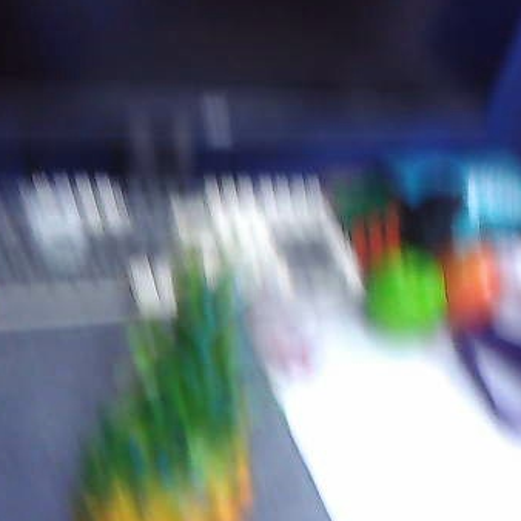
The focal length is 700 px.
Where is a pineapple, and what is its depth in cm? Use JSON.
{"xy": [165, 489], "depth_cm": 36.9}
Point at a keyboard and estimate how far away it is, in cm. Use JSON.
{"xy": [45, 248], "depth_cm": 62.2}
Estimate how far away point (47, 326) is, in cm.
57.5
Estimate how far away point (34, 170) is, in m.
0.706
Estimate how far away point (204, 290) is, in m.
0.330
